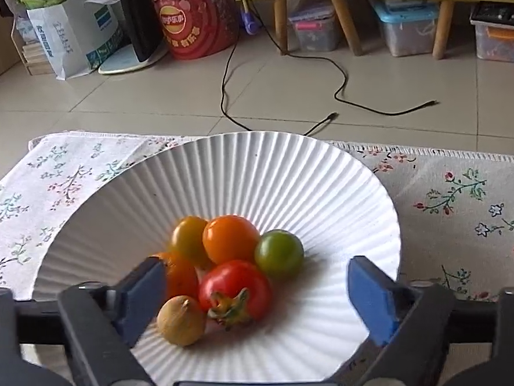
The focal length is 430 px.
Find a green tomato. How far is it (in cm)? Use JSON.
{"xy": [278, 254], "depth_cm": 21.6}
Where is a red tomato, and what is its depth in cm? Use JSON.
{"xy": [234, 289], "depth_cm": 20.0}
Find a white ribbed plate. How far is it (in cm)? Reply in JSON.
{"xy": [318, 176], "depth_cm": 26.0}
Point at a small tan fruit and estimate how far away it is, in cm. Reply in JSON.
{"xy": [181, 320], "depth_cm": 19.7}
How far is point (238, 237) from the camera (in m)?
0.230
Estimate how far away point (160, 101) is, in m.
1.178
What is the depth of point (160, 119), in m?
1.105
